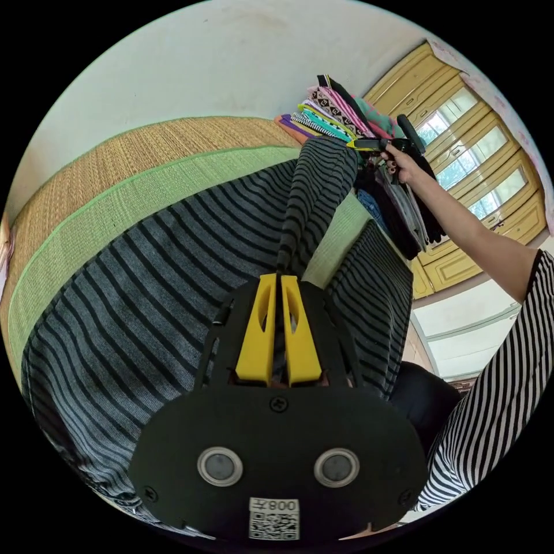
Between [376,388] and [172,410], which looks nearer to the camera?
[172,410]

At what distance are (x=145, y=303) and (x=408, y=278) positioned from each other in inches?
26.57

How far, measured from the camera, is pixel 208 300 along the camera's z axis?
0.17m

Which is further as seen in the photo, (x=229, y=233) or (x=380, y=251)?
(x=380, y=251)

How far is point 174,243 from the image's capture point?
18.4 centimetres

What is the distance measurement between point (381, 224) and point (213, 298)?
617 millimetres

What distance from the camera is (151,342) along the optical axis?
0.13 metres

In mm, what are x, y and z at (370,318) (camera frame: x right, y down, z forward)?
(173, 70, 281)

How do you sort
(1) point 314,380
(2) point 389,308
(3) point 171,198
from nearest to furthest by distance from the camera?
(1) point 314,380, (3) point 171,198, (2) point 389,308

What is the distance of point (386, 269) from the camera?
1.289 feet

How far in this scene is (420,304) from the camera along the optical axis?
1441 mm

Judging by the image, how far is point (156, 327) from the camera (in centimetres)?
13.8

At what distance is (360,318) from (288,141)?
638mm

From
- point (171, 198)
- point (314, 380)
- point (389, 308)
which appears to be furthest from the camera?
point (389, 308)

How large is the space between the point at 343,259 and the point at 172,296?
1.018 ft

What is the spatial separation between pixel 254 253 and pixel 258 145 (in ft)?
1.27

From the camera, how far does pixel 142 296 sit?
14.7 cm

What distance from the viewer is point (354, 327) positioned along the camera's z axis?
10.22 inches

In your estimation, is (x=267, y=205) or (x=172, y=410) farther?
(x=267, y=205)

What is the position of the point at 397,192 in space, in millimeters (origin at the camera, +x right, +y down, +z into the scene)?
(419, -321, 437)

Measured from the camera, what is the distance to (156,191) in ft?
0.66

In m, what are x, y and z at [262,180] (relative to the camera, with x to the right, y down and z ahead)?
(-0.036, -0.209, 0.297)

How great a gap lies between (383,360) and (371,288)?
15.2 cm
